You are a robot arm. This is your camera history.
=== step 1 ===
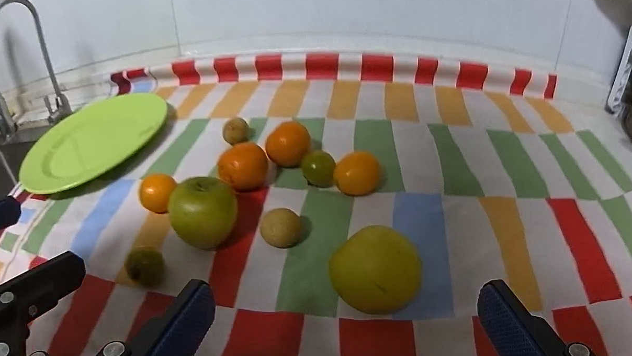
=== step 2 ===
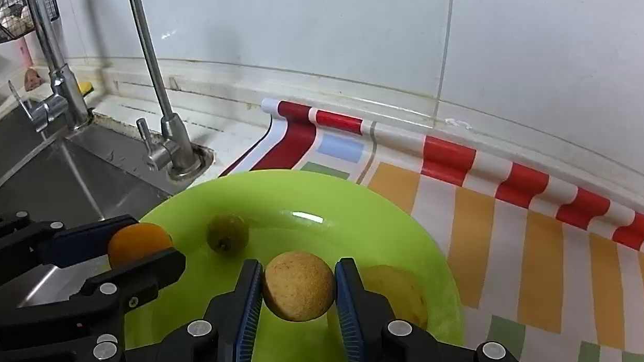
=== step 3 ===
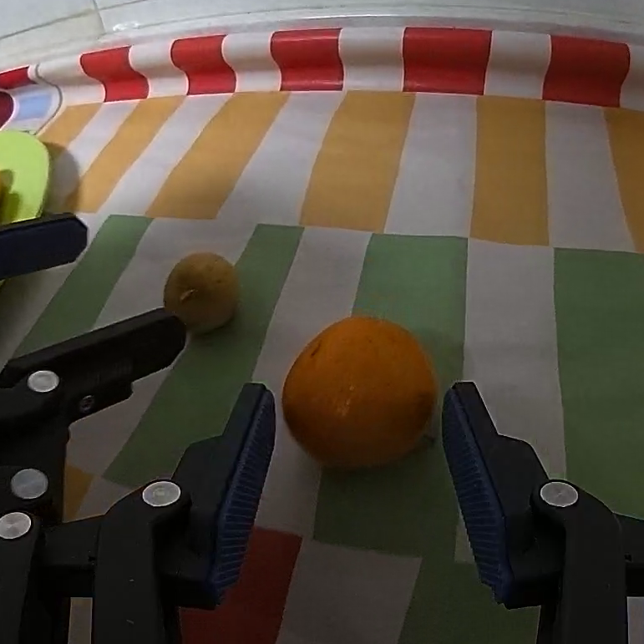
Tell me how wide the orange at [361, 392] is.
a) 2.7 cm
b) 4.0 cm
b) 4.0 cm

